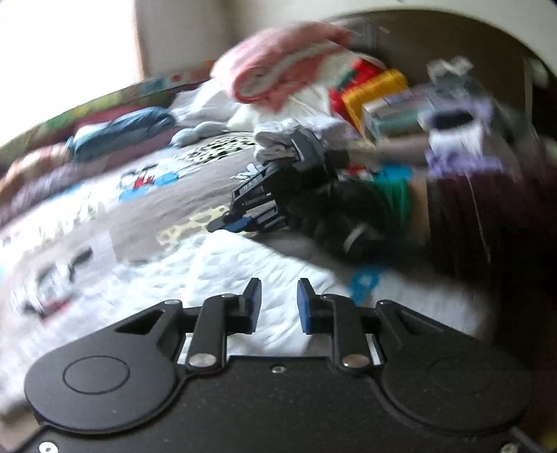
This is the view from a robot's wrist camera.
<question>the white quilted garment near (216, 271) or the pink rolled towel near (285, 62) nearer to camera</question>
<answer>The white quilted garment, it seems.</answer>
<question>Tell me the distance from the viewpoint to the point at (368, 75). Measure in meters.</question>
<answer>I'd say 0.607 meters.</answer>
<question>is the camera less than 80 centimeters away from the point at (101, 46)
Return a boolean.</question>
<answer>false</answer>
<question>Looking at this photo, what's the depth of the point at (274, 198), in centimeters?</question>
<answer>It's roughly 32.5 centimeters from the lens.</answer>
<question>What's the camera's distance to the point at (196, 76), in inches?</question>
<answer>About 59.7 inches from the camera.</answer>
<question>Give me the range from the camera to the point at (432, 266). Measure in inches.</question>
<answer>The depth is 10.0 inches.</answer>
